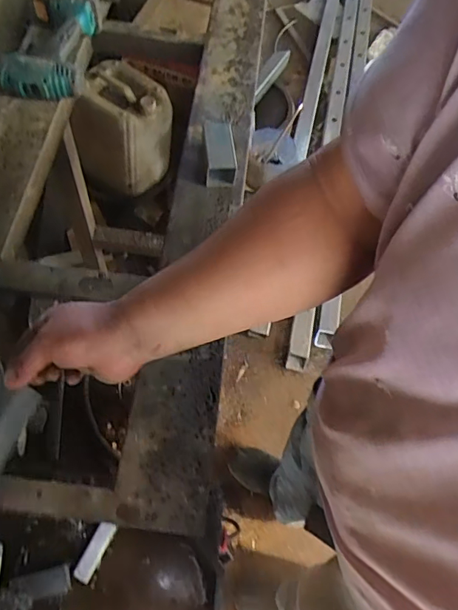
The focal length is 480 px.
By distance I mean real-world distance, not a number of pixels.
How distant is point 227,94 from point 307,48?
163.2 cm

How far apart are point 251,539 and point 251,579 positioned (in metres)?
0.085

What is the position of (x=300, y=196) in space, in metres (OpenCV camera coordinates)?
(0.057, -0.087, 0.381)

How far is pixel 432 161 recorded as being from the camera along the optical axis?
0.843ft

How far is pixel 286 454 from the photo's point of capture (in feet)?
3.423

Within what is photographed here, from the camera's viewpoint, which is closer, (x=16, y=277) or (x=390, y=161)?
(x=390, y=161)

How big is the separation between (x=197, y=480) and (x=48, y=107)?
56.5 centimetres

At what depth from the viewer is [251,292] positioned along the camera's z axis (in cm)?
41.3

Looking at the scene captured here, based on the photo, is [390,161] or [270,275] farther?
[270,275]

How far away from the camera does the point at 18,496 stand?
0.481 metres

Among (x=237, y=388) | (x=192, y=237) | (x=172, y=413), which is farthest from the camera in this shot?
(x=237, y=388)

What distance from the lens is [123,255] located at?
1.358m

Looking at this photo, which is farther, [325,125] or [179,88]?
[325,125]

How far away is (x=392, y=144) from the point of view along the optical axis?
0.934ft

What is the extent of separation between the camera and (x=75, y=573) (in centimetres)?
58.6

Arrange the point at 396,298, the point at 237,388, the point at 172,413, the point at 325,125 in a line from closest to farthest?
the point at 396,298, the point at 172,413, the point at 237,388, the point at 325,125

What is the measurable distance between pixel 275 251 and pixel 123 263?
105.1 centimetres

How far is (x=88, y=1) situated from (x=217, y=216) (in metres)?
0.387

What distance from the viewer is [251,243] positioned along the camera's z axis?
0.394 meters

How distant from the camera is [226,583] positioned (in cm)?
117.8

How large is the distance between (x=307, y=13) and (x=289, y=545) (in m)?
2.186

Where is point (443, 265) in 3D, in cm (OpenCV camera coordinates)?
(10.7, -2.0, 24.3)

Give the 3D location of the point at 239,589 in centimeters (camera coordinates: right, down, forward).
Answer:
(2.3, 68.8, 118.0)
